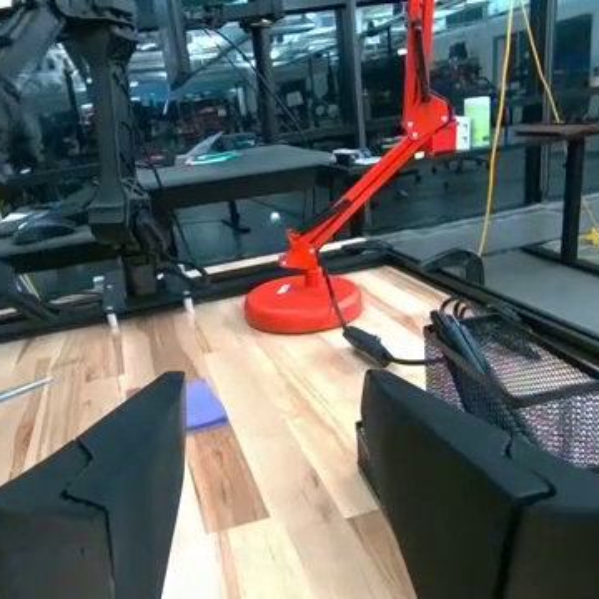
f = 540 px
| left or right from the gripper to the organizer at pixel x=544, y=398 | Right. |
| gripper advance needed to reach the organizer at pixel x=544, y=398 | 143 millimeters. |
